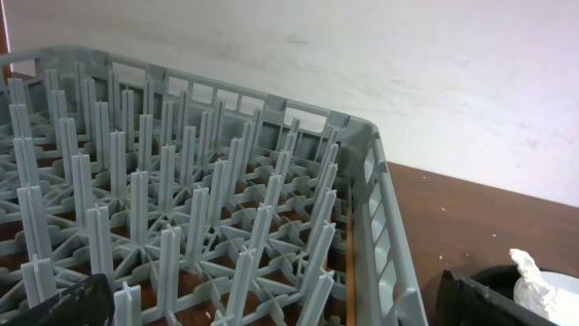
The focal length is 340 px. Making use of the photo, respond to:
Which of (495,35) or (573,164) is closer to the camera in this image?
(495,35)

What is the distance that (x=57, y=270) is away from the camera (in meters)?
0.247

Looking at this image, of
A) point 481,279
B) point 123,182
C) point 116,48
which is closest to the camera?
point 123,182

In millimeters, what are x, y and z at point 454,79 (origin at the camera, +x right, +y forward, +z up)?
(274, 570, 139)

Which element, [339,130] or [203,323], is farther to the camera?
[339,130]

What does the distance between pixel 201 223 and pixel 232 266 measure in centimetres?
5.6

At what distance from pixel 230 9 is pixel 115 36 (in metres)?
0.214

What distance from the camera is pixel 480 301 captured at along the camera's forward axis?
0.076m

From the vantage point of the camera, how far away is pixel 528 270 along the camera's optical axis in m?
0.356

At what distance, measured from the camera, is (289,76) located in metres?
0.587

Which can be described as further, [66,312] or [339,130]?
[339,130]

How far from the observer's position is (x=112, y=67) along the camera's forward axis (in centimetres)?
51.8

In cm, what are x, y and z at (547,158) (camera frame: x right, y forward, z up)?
(46.7, 61.7, 0.7)

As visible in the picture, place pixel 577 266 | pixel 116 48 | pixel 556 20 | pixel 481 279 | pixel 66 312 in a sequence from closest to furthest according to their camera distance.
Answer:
pixel 66 312 → pixel 481 279 → pixel 577 266 → pixel 556 20 → pixel 116 48

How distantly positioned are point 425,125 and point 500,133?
132 mm

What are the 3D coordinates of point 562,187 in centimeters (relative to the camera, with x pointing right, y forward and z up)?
(51.1, 63.9, -4.7)

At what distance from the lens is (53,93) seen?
1.385 feet

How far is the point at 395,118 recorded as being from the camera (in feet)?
1.987

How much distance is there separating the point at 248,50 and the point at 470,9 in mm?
354

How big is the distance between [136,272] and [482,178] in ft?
2.045

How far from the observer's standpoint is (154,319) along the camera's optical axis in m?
0.247

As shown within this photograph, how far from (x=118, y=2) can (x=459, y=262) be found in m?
0.651

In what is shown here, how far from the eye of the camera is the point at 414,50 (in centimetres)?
55.5
